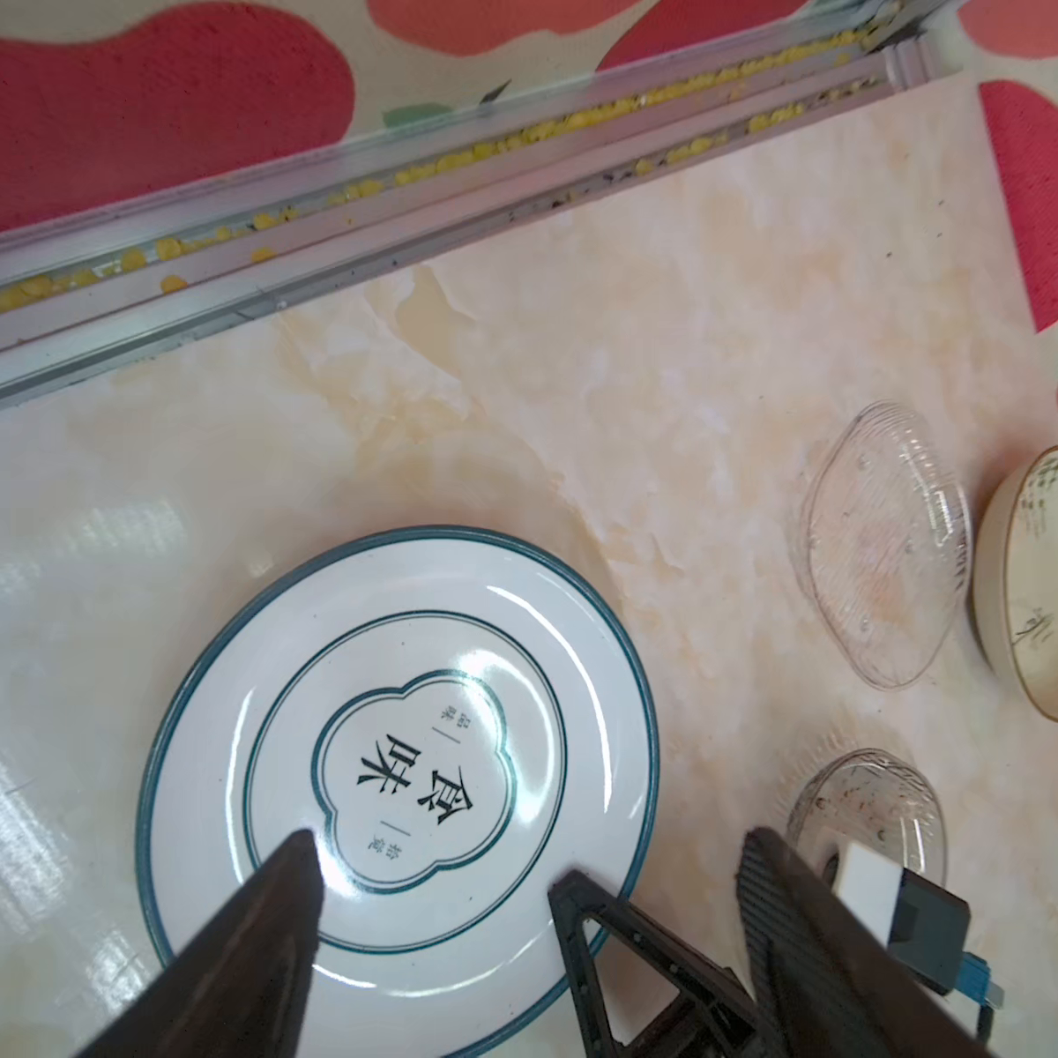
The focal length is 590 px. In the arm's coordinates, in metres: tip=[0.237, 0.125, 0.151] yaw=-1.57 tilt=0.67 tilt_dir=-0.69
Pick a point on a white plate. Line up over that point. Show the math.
White plate: at (414, 707)
Going straight down, the gripper lands at: (361, 685)
Error right in the picture ≈ 0.019 m
Error up in the picture ≈ -0.009 m
Picture right, in the arm's axes = (cos(yaw), sin(yaw)) = (cos(-1.57), sin(-1.57)) = (0.001, -1.000)
Picture up, in the arm's axes = (-sin(yaw), cos(yaw)) = (1.000, 0.001)
Move = error right · picture right + error up · picture up = 0.019 · (0.001, -1.000) + (-0.009) · (1.000, 0.001) = (-0.009, -0.019) m
Goal = tip + move = (0.237, 0.125) + (-0.009, -0.019) = (0.228, 0.106) m
Length of the move = √((-0.009)² + (-0.019)²) = 0.021 m
Lined up already (within 0.02 m)? 0.021 ≥ 0.02, so no
